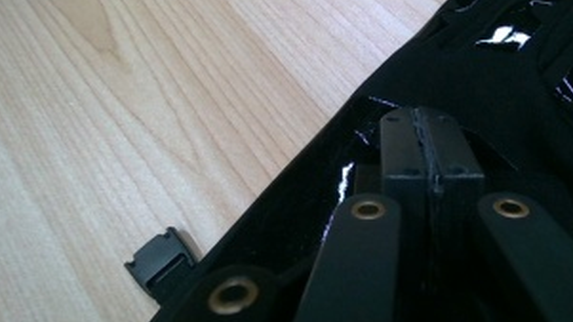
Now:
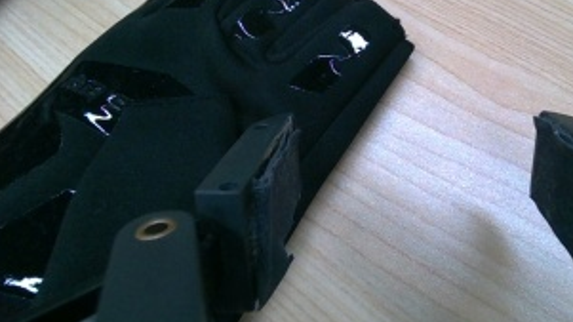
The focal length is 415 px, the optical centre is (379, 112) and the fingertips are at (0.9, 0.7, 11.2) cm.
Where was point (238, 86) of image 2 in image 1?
out of view
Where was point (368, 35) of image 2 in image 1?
out of view
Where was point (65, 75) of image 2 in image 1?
[348, 110]
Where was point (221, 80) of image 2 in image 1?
[554, 157]
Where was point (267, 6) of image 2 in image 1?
out of view
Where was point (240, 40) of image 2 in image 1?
[571, 105]
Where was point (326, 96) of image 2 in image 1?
out of view
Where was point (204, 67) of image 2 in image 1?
[530, 135]
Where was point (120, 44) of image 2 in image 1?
[414, 84]
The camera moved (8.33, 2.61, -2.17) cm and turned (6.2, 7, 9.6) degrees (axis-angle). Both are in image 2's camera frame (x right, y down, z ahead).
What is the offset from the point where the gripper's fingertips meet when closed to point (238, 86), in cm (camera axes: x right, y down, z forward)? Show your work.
Same point in image 1: out of view, so can't triangulate
Estimated depth ~ 11.6 cm
Right of the camera = (x - centre x) * depth / focal length = (238 - 379) * 11.6 / 415 = -3.9 cm
Down from the camera = (y - centre y) * depth / focal length = (86 - 112) * 11.6 / 415 = -0.7 cm
Offset = (right, down, depth) - fingertips = (-3.9, -0.7, 11.6) - (0.9, 0.7, 11.2) = (-4.8, -1.4, 0.4) cm
Between the fingers? maybe
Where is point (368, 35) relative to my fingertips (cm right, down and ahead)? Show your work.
Same point in image 1: out of view, so can't triangulate
Estimated depth ~ 14.0 cm
Right of the camera = (x - centre x) * depth / focal length = (368 - 379) * 14.0 / 415 = -0.4 cm
Down from the camera = (y - centre y) * depth / focal length = (35 - 112) * 14.0 / 415 = -2.6 cm
Offset = (right, down, depth) - fingertips = (-0.4, -2.6, 14.0) - (0.9, 0.7, 11.2) = (-1.3, -3.3, 2.8) cm
Between the fingers? no
